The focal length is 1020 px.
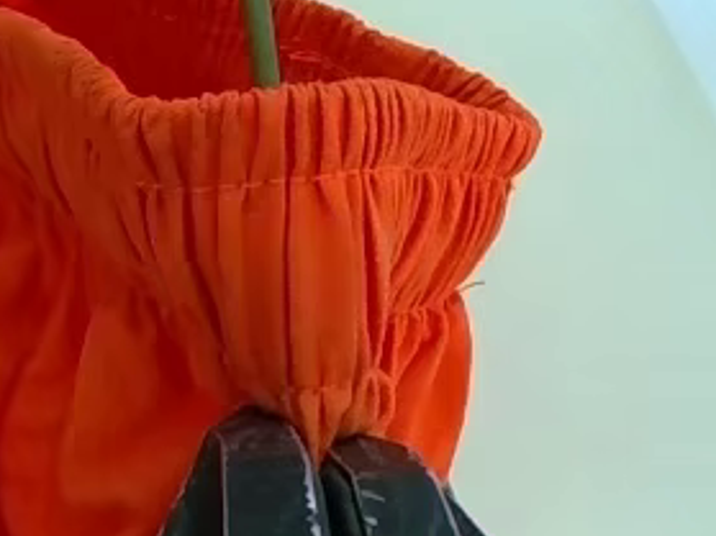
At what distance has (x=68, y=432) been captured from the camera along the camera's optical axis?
4.67 inches

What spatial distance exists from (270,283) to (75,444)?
0.137 feet

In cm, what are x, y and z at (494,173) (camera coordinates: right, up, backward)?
(1.4, 1.0, -10.9)

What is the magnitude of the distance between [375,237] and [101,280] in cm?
3.5

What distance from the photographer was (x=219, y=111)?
0.084 metres

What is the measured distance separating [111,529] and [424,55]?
0.217 ft

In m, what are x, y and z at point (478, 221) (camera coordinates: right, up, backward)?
(0.012, 0.005, -0.108)

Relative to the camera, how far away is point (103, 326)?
0.111m

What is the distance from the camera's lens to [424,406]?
4.65 inches

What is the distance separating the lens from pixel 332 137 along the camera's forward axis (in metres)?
0.088

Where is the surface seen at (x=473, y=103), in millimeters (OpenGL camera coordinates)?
(12, 17, -115)

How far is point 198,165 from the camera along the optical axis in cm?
8.6

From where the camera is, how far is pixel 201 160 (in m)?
0.086

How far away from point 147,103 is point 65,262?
0.157 ft

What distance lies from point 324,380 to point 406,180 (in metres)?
0.020

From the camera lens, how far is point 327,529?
0.234ft

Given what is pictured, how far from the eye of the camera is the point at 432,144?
0.099 metres
